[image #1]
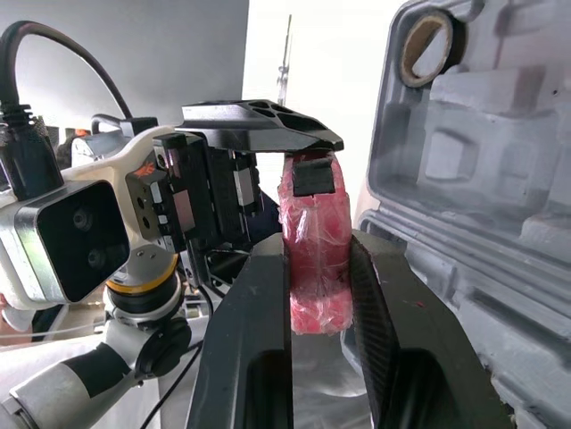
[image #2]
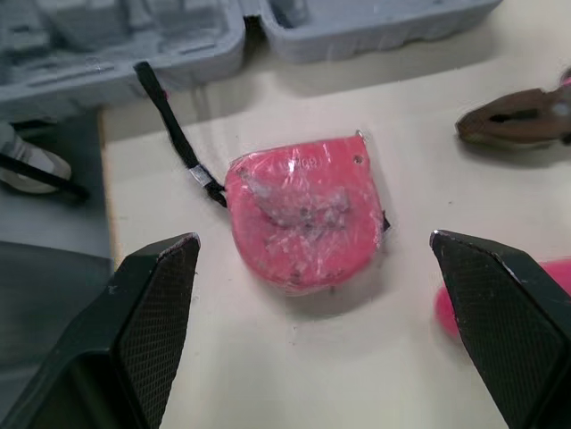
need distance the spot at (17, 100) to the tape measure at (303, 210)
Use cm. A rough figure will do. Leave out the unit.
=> 12
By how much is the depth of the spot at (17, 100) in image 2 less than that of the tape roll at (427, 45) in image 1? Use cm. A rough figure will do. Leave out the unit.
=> 7
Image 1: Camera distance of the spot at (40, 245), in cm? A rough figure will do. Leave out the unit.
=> 11
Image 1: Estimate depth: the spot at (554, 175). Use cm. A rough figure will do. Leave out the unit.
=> 14
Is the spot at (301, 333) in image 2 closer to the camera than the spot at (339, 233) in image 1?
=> no
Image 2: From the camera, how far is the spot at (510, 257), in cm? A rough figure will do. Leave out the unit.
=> 7
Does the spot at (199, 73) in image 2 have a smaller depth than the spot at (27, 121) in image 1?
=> no
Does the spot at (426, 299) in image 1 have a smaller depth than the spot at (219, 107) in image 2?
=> yes
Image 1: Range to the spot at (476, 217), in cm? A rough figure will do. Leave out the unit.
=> 17
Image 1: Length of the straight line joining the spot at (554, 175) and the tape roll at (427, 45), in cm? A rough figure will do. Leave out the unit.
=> 11
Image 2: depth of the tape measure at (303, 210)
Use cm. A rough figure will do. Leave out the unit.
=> 12
